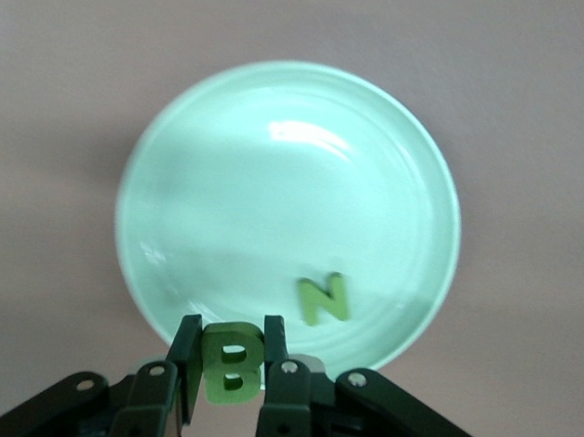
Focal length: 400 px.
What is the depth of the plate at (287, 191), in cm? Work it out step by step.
Actual size ≈ 19.6 cm
Opposite edges: (123, 177), (458, 249)
Apparent size = sqrt((458 - 123)^2 + (249 - 177)^2) = 343 px
Distance = focal length * actual size / apparent size = 400 * 19.6 / 343 = 22.9 cm
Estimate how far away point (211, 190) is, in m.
0.25
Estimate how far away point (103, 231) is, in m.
0.26
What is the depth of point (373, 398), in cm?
10.0
